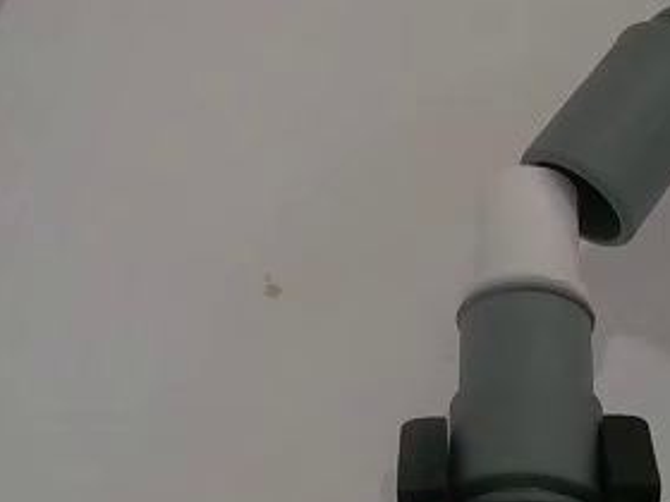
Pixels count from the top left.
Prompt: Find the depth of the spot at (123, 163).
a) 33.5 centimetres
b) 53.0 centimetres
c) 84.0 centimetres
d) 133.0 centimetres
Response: a

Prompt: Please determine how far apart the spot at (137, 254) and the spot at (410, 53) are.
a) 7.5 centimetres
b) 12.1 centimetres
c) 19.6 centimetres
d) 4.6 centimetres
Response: b

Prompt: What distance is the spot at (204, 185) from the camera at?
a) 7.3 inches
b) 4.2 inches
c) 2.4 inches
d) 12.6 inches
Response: d

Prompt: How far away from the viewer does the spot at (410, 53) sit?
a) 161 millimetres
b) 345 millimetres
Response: b

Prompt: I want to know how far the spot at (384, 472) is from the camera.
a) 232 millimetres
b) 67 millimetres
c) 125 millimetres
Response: a

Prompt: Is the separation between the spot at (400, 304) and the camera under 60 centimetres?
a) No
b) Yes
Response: b

